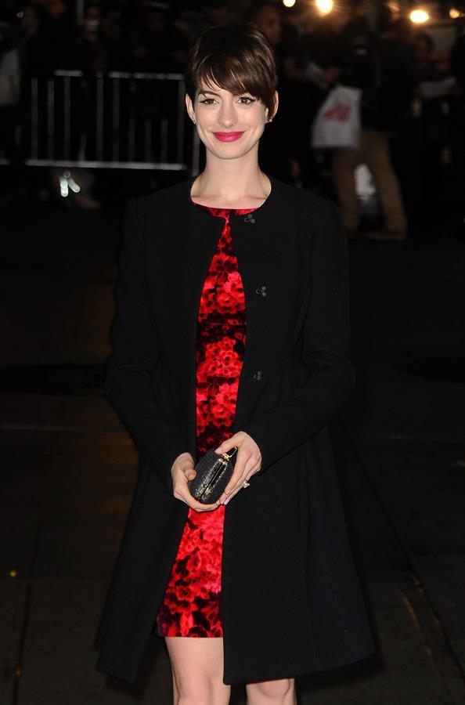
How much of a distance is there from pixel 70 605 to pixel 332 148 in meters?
9.58

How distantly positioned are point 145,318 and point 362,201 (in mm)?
13485

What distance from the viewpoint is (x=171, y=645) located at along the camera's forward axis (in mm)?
3023

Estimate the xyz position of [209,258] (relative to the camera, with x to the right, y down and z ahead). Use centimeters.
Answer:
(-5, -21, 300)

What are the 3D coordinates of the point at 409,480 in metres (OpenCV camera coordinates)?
(0.81, 0.59, 6.25)

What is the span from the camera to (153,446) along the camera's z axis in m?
2.93

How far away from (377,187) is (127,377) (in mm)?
11864

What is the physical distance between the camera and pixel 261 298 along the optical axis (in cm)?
297

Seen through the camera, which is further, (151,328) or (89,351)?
(89,351)

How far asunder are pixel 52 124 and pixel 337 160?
13.2 ft

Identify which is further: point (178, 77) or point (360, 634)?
point (178, 77)

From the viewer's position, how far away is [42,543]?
5.30m

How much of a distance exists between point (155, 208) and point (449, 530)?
9.51 feet

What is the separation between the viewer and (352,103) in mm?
13508

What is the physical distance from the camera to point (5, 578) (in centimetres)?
491

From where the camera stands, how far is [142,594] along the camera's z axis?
301 centimetres

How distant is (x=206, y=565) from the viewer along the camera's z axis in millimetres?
3018

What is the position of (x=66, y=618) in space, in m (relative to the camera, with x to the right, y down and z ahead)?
(-0.56, 0.90, 4.61)

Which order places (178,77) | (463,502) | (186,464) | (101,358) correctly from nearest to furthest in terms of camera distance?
(186,464), (463,502), (101,358), (178,77)

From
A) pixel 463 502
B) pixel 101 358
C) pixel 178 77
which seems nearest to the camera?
pixel 463 502

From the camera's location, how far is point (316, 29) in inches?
560

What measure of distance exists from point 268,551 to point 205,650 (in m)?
0.26

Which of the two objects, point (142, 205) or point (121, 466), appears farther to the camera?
point (121, 466)
